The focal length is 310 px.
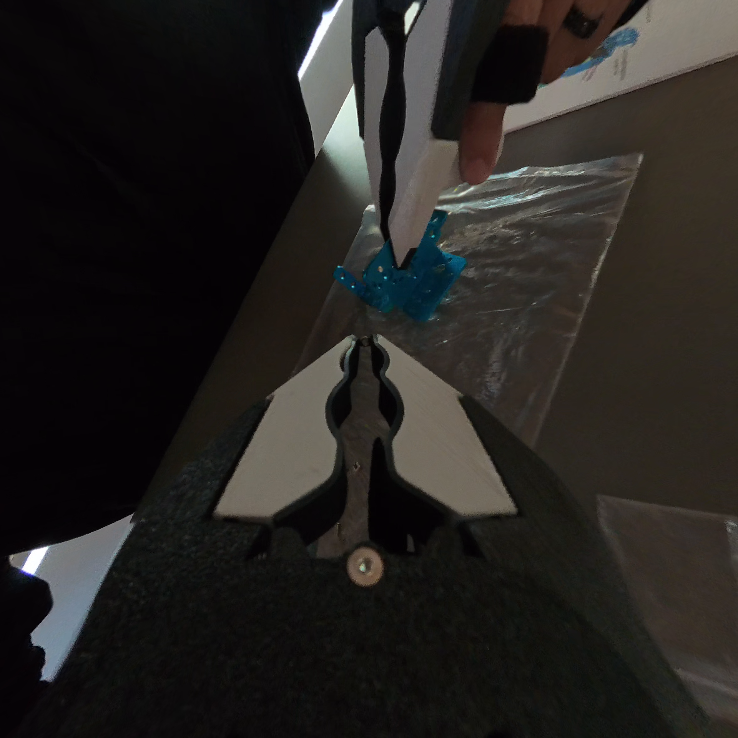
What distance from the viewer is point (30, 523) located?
230 millimetres

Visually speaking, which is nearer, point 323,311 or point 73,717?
point 73,717

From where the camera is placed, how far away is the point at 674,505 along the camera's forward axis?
4.60 inches

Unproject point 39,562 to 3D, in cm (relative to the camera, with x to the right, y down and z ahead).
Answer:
(-81.0, 47.6, 76.1)

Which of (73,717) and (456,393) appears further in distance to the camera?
(456,393)

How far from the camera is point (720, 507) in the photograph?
0.111 metres

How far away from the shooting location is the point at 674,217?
14.9 cm

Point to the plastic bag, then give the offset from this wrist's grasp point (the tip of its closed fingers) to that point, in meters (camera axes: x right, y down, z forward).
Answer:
(539, 259), offset (0.098, -0.047, 0.024)

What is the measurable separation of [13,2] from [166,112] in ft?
0.253

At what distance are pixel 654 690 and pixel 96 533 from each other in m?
1.102

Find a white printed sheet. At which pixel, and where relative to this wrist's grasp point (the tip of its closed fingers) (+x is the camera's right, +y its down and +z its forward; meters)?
[639,52], offset (0.164, -0.176, 0.034)

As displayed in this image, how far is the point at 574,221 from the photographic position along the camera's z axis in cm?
17.3

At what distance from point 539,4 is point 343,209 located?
0.198 m

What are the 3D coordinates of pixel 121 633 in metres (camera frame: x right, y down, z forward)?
(-0.038, 0.040, 0.047)

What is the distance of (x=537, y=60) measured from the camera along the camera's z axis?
11.6cm

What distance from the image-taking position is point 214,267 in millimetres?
292

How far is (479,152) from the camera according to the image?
14.1 cm

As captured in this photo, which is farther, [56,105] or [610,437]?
[56,105]

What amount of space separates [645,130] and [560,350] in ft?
0.443

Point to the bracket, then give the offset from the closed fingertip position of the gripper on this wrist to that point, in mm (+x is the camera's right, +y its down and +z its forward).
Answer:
[415,287], offset (29, -34, 36)
